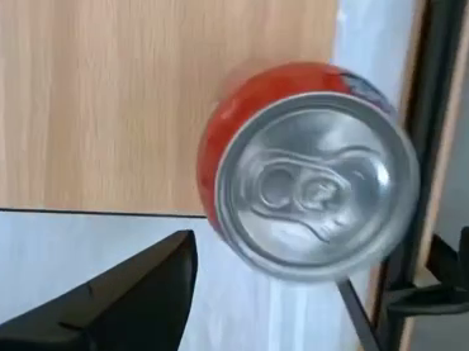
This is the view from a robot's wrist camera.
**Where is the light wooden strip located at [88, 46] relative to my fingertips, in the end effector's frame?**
Left: 0.111 meters, then up: 0.048 meters, then forward: 0.120 meters.

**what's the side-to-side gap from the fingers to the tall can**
Left: 0.006 meters.

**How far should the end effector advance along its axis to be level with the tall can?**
0.011 meters.

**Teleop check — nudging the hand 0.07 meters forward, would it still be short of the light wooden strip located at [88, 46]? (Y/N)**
Y.

